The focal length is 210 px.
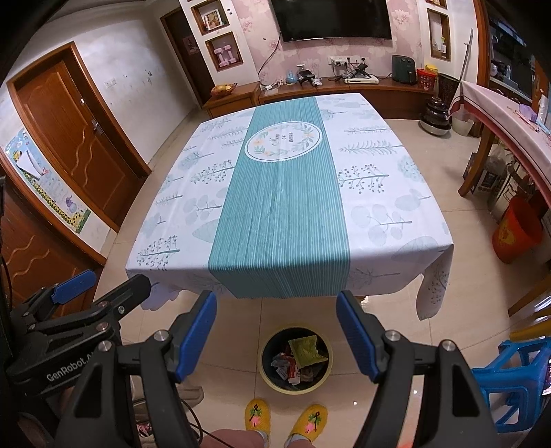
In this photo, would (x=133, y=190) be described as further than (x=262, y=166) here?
Yes

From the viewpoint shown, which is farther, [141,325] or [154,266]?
[141,325]

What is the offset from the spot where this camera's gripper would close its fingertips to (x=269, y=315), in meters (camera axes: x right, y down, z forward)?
(-0.033, 0.321, 0.789)

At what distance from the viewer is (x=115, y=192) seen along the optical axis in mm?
1759

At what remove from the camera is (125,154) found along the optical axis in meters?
1.80

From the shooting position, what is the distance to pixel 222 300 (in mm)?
1013

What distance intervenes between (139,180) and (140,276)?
2577 millimetres

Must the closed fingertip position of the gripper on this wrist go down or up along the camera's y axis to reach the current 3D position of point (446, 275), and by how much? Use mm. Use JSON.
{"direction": "down", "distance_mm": 33}

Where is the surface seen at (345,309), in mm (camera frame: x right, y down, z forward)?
(36, 37, 100)

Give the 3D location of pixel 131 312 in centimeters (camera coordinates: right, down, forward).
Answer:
(-96.8, 49.9, 109.8)

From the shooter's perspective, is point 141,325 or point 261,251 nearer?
point 261,251

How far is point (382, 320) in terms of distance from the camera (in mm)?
774

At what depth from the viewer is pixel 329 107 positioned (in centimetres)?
56.9

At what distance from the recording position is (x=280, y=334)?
657mm

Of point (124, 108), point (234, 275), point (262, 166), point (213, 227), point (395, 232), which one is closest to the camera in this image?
point (395, 232)

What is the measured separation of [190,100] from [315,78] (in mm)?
2487

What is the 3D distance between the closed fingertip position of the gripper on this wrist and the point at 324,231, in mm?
213

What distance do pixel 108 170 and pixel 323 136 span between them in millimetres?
2296

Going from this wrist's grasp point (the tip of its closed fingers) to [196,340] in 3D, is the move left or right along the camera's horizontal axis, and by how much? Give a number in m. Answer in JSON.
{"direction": "left", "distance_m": 0.037}

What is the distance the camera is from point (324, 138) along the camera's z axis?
1.538 ft

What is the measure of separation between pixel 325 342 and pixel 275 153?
1.820 ft

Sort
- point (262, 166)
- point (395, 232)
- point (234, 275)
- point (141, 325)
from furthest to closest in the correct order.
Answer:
point (141, 325)
point (262, 166)
point (234, 275)
point (395, 232)

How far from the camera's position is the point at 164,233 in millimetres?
415

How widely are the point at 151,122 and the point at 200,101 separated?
4.280ft

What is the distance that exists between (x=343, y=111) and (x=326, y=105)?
76 mm

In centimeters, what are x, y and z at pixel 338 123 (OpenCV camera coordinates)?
(16.7, -31.0, 49.8)

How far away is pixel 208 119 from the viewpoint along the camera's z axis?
2.59 metres
